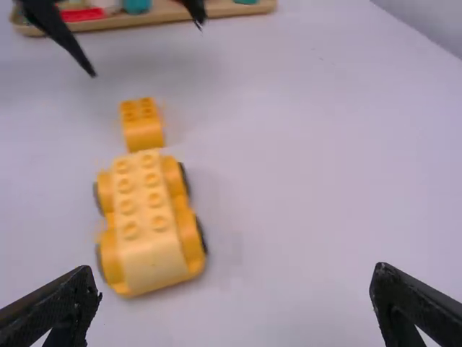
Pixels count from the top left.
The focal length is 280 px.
1. Is the robot's tool lined up with the car, allowing 1.2 in of error?
no
2. how far ahead of the gripper tips is the car along its axis
Use a full sentence.
In the pointing direction, the distance still to close between the jaws and the car is 2.4 in.
